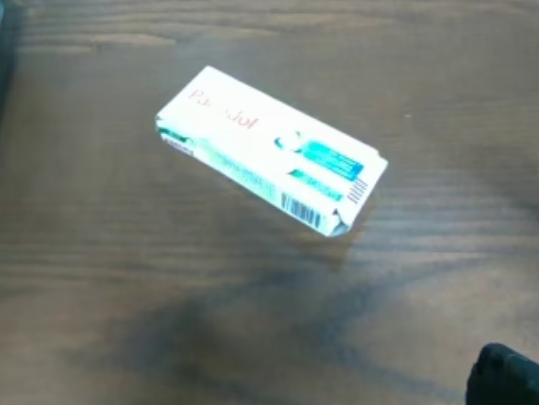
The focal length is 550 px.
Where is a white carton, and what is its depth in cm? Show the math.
Location: (304, 166)
Edge pixels: (245, 185), (291, 108)
Apparent span = √((291 − 245)² + (185 − 108)²) = 90 px
Actual span ≈ 5.3 cm
Distance from the camera = focal length × actual span / apparent span = 550 × 5.3 / 90 = 32.4 cm
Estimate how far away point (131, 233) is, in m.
0.319
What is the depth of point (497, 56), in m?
0.365
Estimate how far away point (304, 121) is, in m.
0.317
